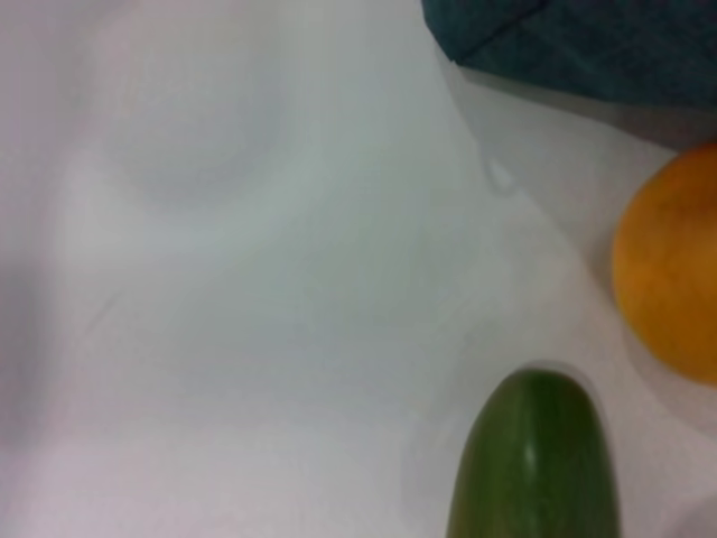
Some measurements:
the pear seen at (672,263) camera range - 17.0 cm.
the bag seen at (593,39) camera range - 13.8 cm.
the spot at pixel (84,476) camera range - 20.7 cm.
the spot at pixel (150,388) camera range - 21.0 cm.
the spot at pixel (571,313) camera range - 21.0 cm.
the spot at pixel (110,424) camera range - 20.9 cm.
